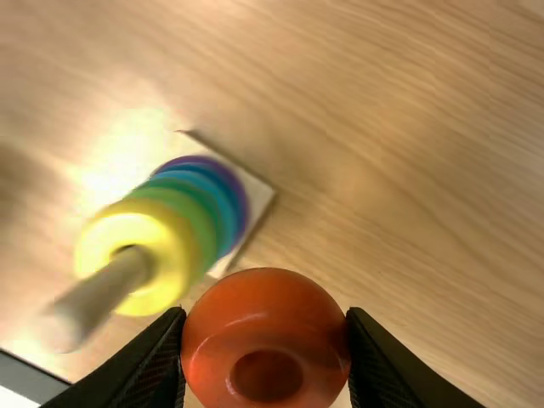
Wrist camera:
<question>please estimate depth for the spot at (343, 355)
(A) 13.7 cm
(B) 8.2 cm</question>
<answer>B</answer>
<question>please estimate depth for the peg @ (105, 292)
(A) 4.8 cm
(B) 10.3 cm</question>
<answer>B</answer>
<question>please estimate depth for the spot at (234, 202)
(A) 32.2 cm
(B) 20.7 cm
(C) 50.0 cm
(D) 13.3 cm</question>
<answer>B</answer>
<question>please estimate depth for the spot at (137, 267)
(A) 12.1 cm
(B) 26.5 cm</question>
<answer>A</answer>
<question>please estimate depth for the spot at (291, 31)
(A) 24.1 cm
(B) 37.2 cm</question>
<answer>A</answer>
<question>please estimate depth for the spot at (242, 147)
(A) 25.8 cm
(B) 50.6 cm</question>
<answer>A</answer>
